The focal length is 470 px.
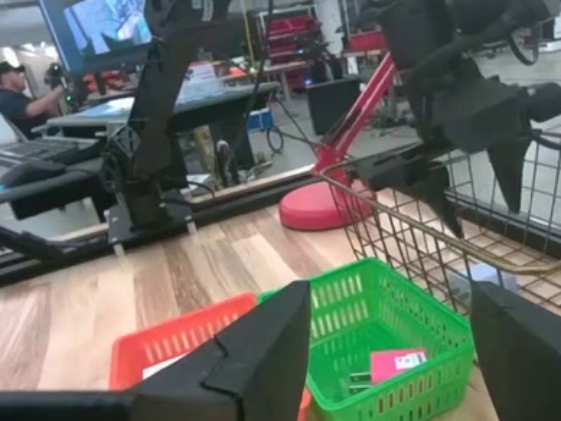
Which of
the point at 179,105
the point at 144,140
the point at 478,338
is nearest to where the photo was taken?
the point at 478,338

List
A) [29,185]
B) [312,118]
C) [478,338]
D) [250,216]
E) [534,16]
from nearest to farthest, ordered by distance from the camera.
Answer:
[478,338], [534,16], [250,216], [29,185], [312,118]

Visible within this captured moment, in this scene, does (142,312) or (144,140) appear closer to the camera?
(142,312)

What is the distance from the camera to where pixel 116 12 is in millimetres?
1169

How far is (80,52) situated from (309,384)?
1.259 m

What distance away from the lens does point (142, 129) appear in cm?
65.8

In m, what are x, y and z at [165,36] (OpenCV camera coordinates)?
(-0.124, -0.190, 0.539)

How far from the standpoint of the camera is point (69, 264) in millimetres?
709

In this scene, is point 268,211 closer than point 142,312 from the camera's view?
No

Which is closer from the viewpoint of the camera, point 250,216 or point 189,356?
point 189,356

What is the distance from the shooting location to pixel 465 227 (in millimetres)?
551

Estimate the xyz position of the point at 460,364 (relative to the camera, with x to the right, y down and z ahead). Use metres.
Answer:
(0.113, 0.096, 0.280)

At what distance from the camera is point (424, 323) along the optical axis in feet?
1.118

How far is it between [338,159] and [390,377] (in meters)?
0.413

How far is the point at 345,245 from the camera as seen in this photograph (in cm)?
57.7

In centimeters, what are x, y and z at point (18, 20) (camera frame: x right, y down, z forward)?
(-223.6, -163.7, 441.6)

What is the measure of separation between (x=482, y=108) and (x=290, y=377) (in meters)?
0.293

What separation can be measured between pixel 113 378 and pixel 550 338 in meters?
0.329

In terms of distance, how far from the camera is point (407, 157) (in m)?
0.379

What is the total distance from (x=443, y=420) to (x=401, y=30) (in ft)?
0.955

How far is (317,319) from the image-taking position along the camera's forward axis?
39.7 centimetres

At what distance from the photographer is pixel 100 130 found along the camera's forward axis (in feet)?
4.022

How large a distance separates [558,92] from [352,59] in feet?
14.124
